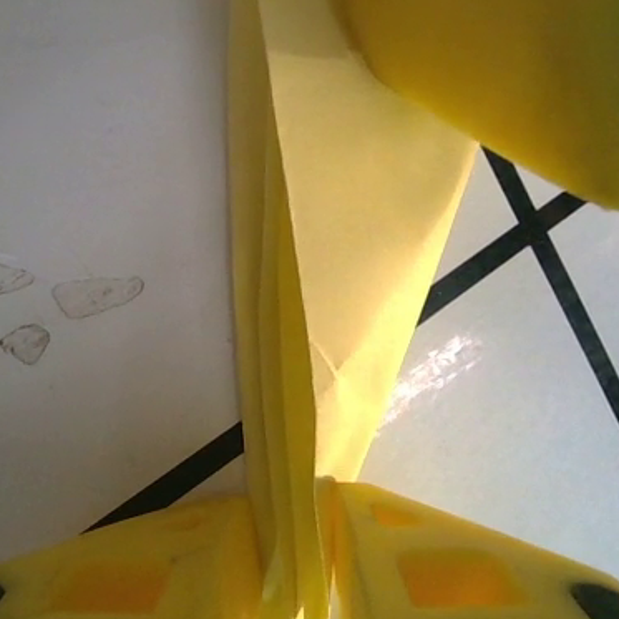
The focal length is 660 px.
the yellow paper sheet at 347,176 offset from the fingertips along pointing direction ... 2 cm
